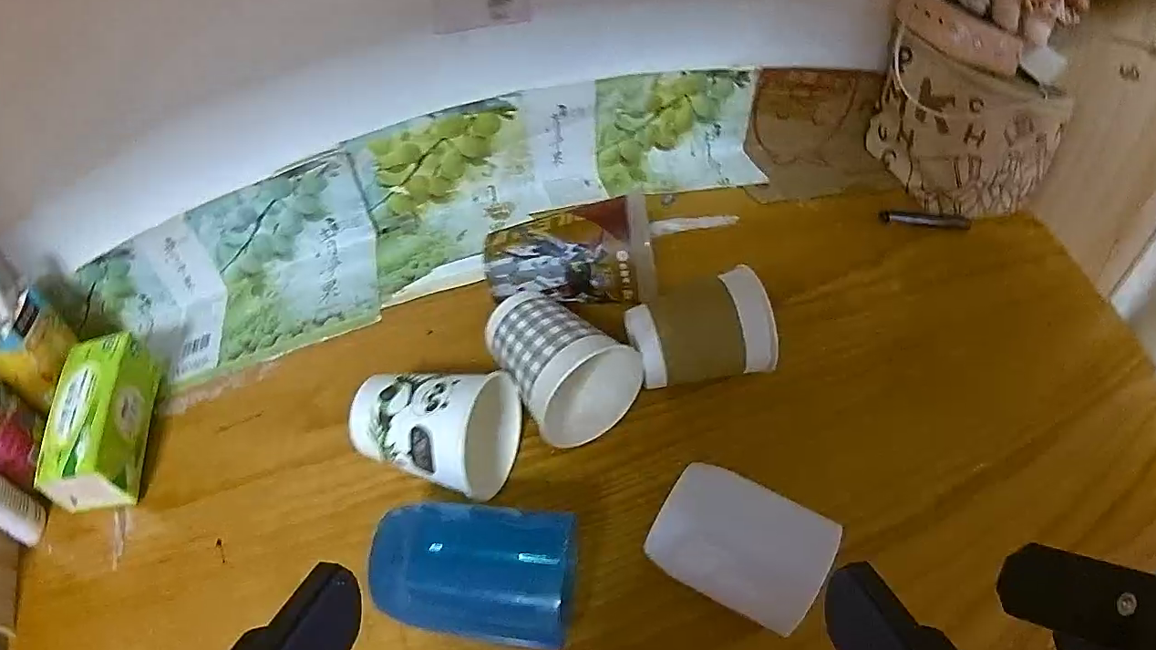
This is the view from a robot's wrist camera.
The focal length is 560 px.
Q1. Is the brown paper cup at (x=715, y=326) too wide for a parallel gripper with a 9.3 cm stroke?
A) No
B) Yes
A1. A)

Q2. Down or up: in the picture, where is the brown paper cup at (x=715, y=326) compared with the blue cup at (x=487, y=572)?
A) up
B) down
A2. A)

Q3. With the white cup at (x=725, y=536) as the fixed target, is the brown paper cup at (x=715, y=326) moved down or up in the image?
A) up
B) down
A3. B)

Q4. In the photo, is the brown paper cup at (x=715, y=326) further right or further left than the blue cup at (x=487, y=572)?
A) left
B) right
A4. B)

